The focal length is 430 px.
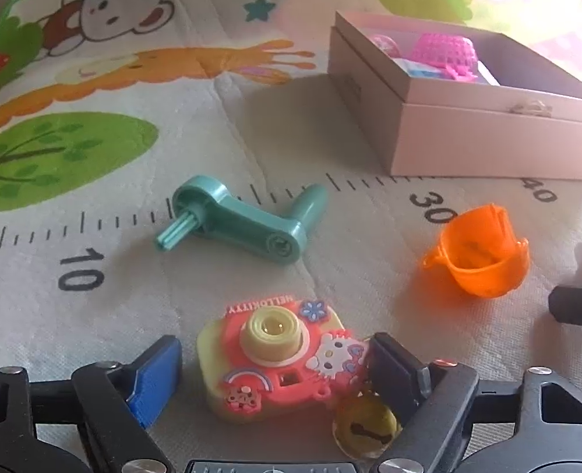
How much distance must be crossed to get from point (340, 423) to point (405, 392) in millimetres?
31

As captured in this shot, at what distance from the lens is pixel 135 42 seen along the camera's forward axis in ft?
1.831

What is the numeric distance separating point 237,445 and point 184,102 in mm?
291

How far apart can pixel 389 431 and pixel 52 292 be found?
0.158 metres

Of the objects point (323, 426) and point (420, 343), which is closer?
point (323, 426)

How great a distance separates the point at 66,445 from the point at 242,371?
68 millimetres

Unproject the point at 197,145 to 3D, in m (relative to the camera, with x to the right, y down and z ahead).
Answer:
(-0.064, -0.063, 0.293)

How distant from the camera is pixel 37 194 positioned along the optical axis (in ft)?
0.794

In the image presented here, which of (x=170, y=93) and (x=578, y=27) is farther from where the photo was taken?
(x=578, y=27)

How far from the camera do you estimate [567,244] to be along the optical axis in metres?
0.235

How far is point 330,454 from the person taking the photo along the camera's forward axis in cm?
13.0

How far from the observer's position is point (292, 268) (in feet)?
0.682

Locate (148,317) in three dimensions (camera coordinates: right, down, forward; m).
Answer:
(-0.061, 0.035, 0.178)

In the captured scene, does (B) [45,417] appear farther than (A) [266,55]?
No

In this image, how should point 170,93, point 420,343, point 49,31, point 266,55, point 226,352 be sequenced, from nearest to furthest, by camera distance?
point 226,352 → point 420,343 → point 170,93 → point 266,55 → point 49,31

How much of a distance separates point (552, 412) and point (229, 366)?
9.5 cm

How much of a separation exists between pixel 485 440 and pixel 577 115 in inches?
9.76

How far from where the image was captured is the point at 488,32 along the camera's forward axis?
398 millimetres

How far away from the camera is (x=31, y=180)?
25.2 cm

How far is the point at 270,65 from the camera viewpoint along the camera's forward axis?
0.430 metres

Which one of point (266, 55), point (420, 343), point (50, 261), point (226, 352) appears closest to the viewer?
point (226, 352)

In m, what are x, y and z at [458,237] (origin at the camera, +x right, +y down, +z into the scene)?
(0.086, 0.000, 0.212)

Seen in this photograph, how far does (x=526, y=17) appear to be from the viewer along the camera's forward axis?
493mm
